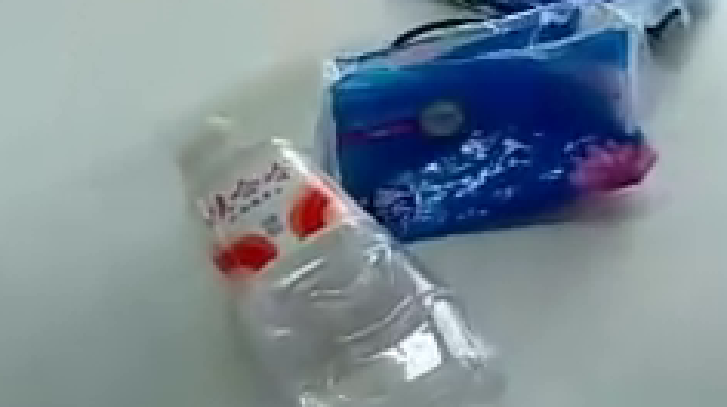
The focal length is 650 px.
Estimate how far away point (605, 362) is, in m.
0.205
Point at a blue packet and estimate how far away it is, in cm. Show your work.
Pixel: (488, 124)
Edge pixels: (333, 160), (634, 91)
Size in the image = sqrt((634 - 333)**2 + (160 - 91)**2) = 309 px
Real size ~ 13.0 cm
Distance from the camera = focal length * real size / size in the image = 650 * 13.0 / 309 = 27.3 cm
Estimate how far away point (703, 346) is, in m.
0.199
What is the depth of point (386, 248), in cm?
19.4
